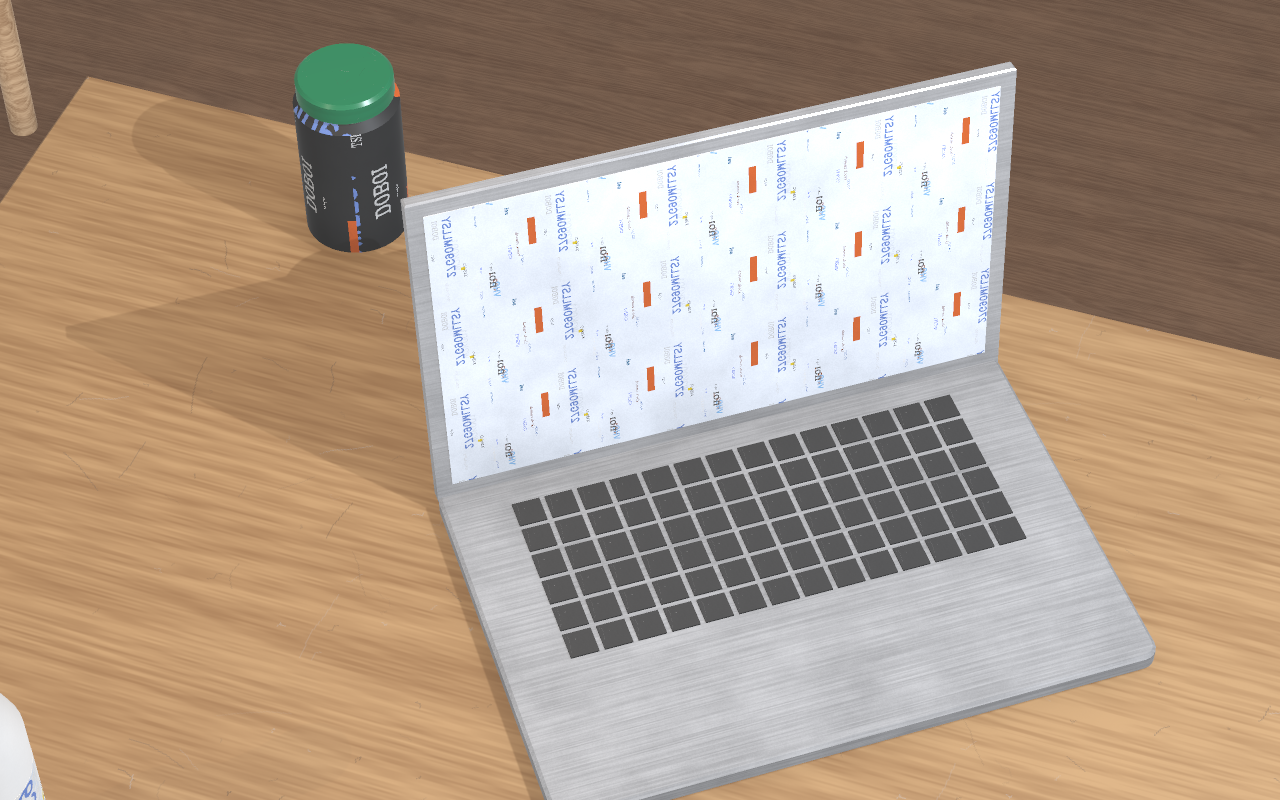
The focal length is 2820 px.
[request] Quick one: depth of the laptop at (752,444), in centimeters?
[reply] About 160 centimeters.
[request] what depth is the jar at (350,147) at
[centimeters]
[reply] I'd say 164 centimeters.
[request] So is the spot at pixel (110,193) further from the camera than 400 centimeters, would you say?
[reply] No.
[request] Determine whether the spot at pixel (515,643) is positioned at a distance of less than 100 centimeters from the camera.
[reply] No.
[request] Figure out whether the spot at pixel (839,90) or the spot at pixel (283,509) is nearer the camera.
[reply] It looks like the spot at pixel (283,509) is nearer.
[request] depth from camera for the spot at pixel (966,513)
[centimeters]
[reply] I'd say 157 centimeters.
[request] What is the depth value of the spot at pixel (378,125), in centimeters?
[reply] About 164 centimeters.
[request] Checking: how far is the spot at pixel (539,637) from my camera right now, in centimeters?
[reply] Looks like 151 centimeters.
